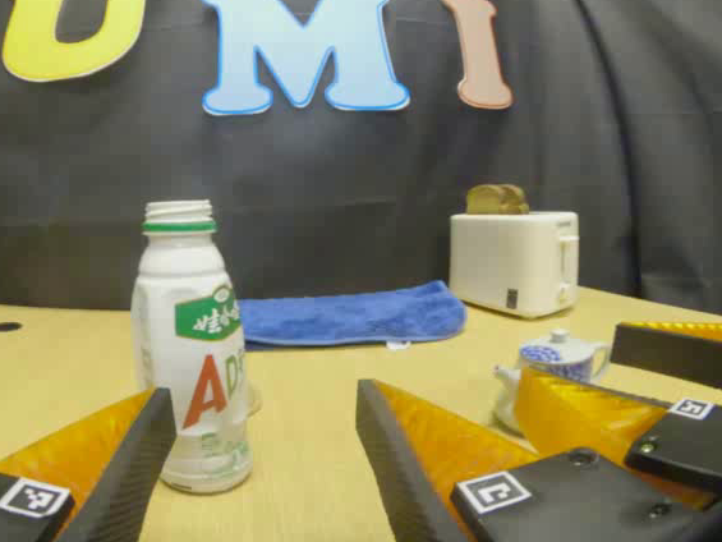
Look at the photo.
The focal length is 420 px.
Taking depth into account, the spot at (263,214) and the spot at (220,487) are 52.3 cm apart.
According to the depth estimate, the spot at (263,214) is 65.8 cm from the camera.
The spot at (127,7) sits 51.6 cm from the camera.
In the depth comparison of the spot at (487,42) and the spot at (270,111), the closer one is the spot at (270,111).
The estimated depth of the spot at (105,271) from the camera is 59.9 cm.
